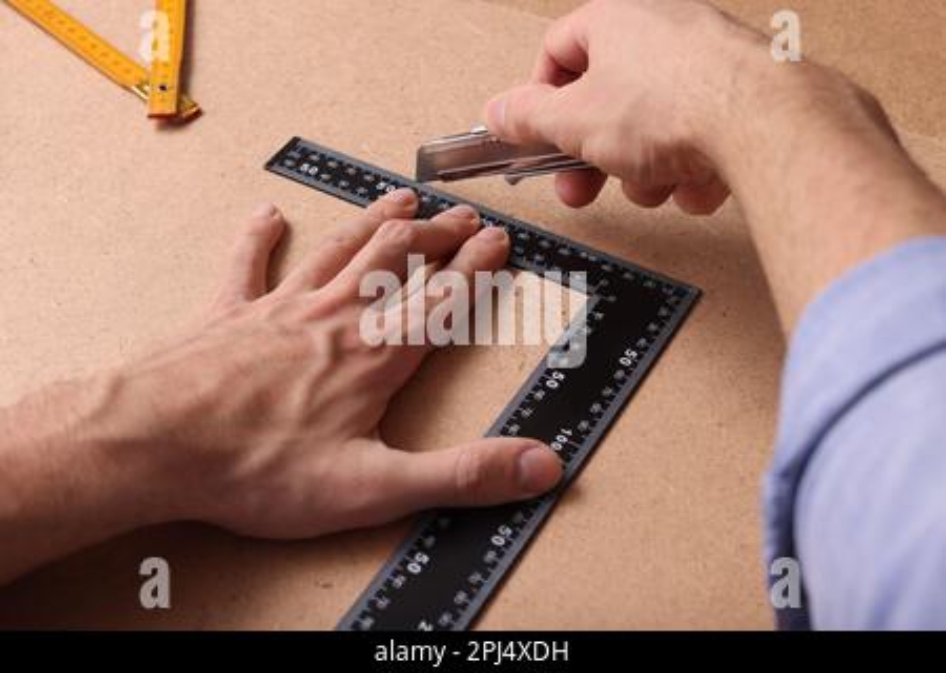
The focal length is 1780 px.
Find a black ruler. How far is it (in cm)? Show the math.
Position in the image: (541, 404)
Edges: (465, 627), (537, 228)
Apparent size = √((537 − 465)² + (627 − 228)²) = 405 px
Physical size ≈ 16.5 cm
Depth = focal length × physical size ÷ apparent size = 1780 × 16.5 ÷ 405 = 72.5 cm
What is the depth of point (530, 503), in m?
0.695
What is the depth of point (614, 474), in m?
0.703
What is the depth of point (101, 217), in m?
0.818
